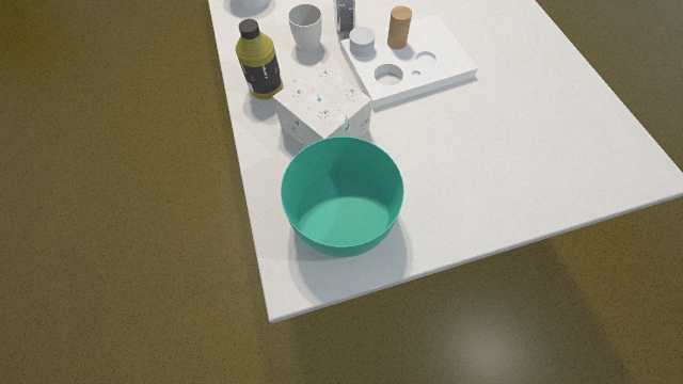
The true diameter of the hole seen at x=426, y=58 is 37 mm.
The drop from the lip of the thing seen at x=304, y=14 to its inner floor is 61 mm.
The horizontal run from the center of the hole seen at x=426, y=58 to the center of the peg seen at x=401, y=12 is 66 mm.
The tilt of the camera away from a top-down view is 26°.
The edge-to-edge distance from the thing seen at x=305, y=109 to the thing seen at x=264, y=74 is 59 mm.
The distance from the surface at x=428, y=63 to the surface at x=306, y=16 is 250 mm.
